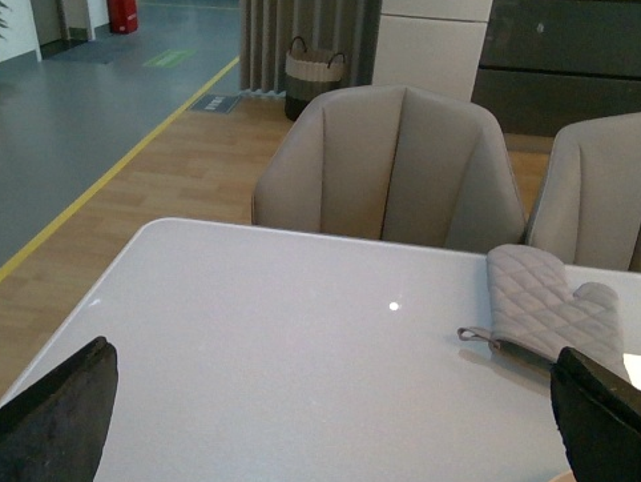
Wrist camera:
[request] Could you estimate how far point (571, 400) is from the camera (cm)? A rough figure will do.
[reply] About 10 cm.
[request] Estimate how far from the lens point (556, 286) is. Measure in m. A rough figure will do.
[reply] The depth is 0.71 m.
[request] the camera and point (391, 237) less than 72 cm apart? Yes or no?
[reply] No.
